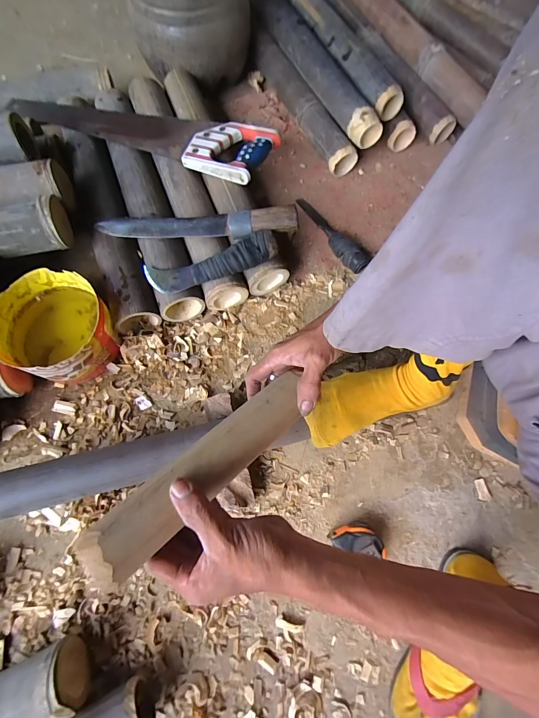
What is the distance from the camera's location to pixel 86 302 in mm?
544

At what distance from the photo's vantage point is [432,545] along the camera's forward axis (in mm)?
483

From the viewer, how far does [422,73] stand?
665 mm

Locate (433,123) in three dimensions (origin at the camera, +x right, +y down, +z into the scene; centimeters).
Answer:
(33.3, -48.0, 66.5)

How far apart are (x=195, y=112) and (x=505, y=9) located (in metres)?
0.830

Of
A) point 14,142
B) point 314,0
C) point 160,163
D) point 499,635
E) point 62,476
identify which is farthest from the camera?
point 314,0

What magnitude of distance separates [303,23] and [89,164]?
54.2cm

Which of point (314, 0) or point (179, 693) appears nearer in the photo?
point (179, 693)

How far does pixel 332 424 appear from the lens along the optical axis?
0.441 metres

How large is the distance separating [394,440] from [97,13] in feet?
4.067

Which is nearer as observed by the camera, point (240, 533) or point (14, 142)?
point (240, 533)

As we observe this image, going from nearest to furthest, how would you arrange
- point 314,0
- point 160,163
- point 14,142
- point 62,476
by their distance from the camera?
point 62,476 → point 14,142 → point 160,163 → point 314,0

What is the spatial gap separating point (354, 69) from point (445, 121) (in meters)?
0.206

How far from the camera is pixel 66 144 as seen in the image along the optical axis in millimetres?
601

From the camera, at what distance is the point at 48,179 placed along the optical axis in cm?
48.7

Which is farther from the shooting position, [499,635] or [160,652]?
[160,652]

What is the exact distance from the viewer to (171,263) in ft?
1.692

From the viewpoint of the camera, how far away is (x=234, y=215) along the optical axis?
1.680 feet

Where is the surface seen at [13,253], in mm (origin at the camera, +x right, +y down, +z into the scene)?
(-377, -156, 482)

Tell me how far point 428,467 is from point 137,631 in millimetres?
468

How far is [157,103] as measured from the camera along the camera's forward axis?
619 millimetres

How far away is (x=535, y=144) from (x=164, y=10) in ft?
2.598

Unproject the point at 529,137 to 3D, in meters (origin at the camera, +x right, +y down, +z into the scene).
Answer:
(0.100, -0.085, 0.126)
